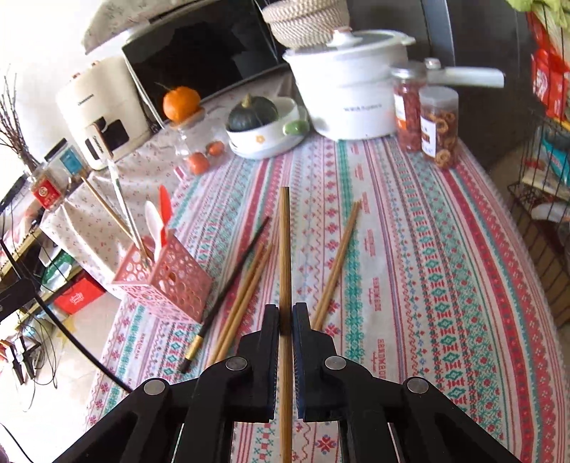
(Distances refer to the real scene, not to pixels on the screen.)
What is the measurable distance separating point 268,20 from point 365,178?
1.238ft

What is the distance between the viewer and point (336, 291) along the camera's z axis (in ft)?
0.93

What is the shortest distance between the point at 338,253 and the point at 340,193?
0.11 meters

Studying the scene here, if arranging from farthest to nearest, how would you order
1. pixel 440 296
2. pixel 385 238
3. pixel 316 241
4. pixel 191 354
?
pixel 316 241 > pixel 385 238 > pixel 191 354 > pixel 440 296

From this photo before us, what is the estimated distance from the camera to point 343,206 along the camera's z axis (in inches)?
14.48

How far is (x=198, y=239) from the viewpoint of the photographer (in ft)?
1.36

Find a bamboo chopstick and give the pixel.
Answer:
(284, 249)

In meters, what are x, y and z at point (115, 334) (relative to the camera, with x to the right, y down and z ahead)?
(-0.270, 0.150, 0.333)

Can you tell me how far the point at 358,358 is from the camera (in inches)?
8.93

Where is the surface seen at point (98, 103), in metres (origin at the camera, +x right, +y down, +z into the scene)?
(-0.503, -0.364, 0.498)

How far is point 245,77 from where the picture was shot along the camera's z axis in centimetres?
59.5

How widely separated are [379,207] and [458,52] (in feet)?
1.51

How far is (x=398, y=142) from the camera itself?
0.42 meters

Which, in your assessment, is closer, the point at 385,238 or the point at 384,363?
the point at 384,363

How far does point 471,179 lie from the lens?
1.047 ft

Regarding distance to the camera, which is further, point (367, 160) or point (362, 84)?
point (367, 160)

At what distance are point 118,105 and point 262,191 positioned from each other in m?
0.51

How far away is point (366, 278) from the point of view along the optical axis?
11.12 inches
